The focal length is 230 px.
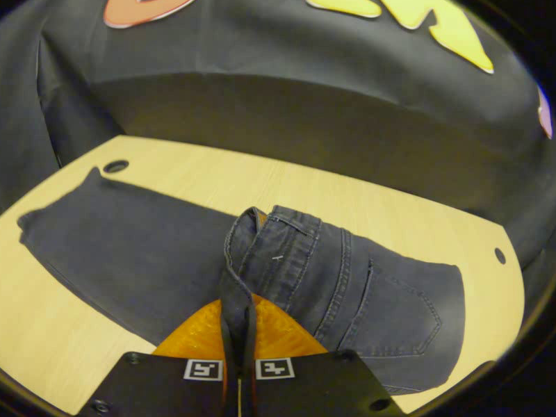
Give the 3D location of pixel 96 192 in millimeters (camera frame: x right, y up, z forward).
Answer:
(-296, 31, 277)

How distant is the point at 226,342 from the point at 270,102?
382 millimetres

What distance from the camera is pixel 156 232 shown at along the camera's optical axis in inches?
9.59

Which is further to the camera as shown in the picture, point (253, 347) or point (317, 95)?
point (317, 95)

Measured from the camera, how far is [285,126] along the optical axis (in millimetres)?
383

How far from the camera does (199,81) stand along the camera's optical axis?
0.328 m

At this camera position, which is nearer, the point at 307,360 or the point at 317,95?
the point at 307,360

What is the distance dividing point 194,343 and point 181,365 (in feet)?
0.078

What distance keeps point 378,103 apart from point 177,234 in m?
0.381

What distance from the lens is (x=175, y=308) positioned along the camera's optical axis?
177 mm

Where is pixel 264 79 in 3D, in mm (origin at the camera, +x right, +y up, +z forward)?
(-12, 241, 312)

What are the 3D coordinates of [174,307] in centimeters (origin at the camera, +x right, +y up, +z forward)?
(-9.5, -11.0, 17.8)

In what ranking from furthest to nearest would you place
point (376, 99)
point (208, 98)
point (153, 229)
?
point (208, 98) → point (376, 99) → point (153, 229)

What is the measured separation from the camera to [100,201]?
0.870ft

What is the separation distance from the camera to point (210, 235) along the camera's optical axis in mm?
255

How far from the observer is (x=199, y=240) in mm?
246

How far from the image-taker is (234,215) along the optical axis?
308 millimetres

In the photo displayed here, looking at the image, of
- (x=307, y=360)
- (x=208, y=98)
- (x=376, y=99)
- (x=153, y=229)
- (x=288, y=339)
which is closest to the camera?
(x=307, y=360)

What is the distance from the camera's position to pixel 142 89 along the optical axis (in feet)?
1.073

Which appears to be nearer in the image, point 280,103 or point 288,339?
point 288,339

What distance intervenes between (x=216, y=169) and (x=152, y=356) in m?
0.371

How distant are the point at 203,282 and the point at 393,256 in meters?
0.239

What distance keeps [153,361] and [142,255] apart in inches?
7.51
